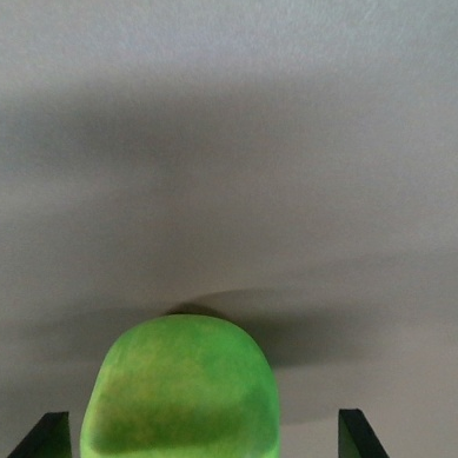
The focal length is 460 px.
Could you work out how far sideways the hand needs to shift to line up with the apple (centimeters)? Number only. Use signs: + is right.
Answer: -0.8
